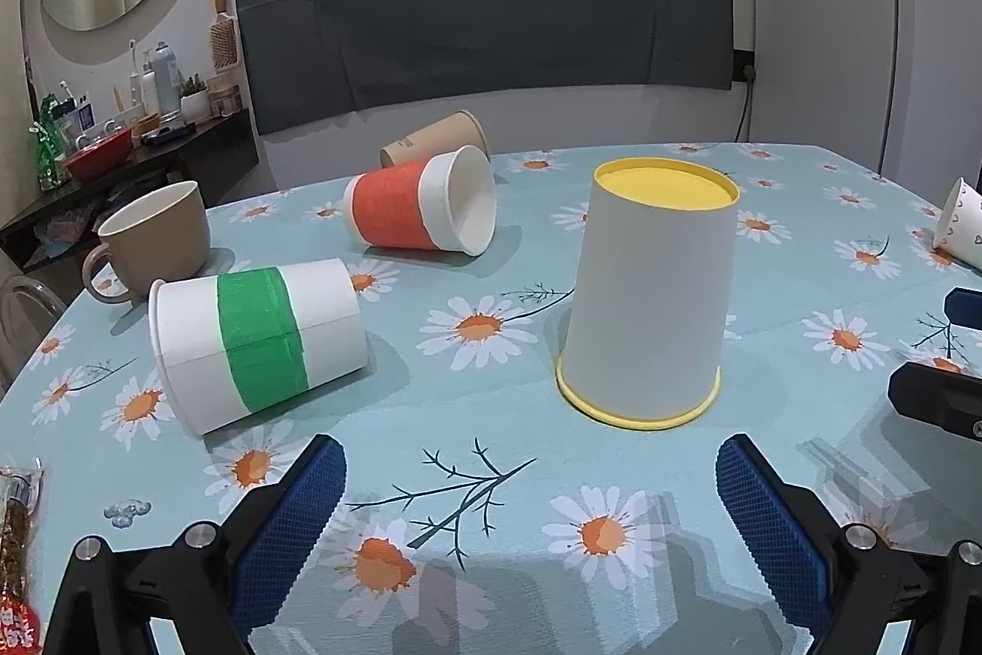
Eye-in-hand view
1. What's the straight distance from the brown cup seen at (x=460, y=130) over to the tan mug seen at (x=156, y=235) (centimetres)? Reply in plain English.
I'd say 27.5 cm.
2. Say which is more distant from the camera: the brown cup seen at (x=460, y=130) or the tan mug seen at (x=156, y=235). Reply in plain English.
Farther: the brown cup
3. What is the true length of the red-sleeved cup seen at (x=439, y=201), not its size in pixels (centimetres)? Reply in plain English.
It's about 10.5 cm long.
